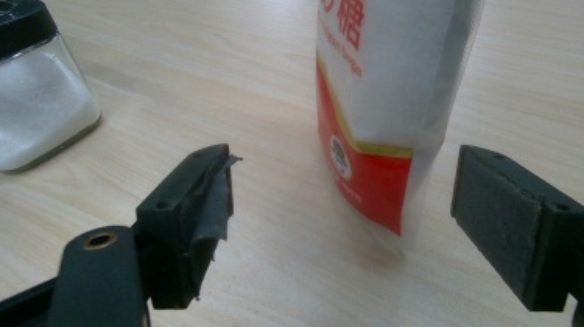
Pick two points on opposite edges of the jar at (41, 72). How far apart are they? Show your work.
Real size ≈ 9.2 cm
Edges: (41, 2), (41, 158)
Size in the image = 158 − 2 = 156 px
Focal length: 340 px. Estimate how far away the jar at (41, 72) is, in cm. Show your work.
Depth = focal length × real size / size in the image = 340 × 9.2 / 156 = 20.1 cm
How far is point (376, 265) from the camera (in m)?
0.16
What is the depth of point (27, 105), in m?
0.19
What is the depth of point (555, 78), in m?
0.29
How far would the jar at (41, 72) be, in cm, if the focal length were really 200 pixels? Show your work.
Depth = focal length × real size / size in the image = 200 × 9.2 / 156 = 11.8 cm
